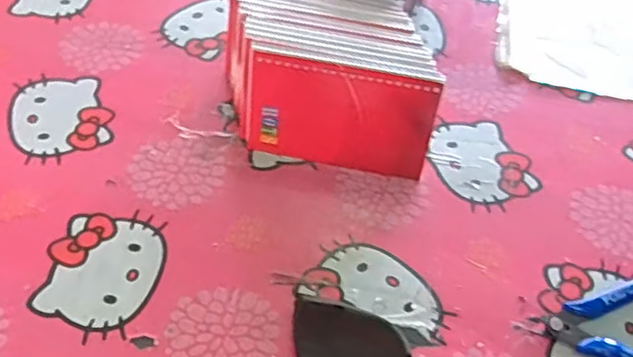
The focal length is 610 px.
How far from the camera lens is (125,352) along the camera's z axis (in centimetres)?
36.0

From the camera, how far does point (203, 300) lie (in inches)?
15.03

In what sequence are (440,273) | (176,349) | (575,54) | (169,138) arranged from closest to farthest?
(176,349)
(440,273)
(169,138)
(575,54)

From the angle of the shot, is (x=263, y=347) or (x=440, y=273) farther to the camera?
(x=440, y=273)

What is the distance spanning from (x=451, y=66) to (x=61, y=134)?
32.2 centimetres

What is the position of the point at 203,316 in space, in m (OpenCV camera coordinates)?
(-0.070, 0.085, 0.375)

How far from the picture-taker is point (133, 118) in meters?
0.469

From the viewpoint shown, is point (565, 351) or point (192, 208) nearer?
point (565, 351)

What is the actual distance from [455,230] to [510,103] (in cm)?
14.2

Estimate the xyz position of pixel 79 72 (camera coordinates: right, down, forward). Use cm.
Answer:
(-19.1, -8.6, 49.6)

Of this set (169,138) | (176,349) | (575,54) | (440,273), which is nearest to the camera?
(176,349)

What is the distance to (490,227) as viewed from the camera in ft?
1.403

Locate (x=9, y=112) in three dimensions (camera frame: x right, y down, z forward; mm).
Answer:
(-232, -50, 466)

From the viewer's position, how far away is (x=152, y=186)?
0.433 metres

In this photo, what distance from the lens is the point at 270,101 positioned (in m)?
0.430

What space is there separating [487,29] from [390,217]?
236 mm

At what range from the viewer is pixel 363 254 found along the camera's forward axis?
40.9cm

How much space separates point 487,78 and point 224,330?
0.311 m

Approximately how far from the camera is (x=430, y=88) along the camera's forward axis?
0.408 meters

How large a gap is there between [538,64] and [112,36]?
370 mm

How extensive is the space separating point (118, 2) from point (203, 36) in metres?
0.088

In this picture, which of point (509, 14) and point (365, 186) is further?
point (509, 14)

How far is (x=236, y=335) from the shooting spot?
370 mm
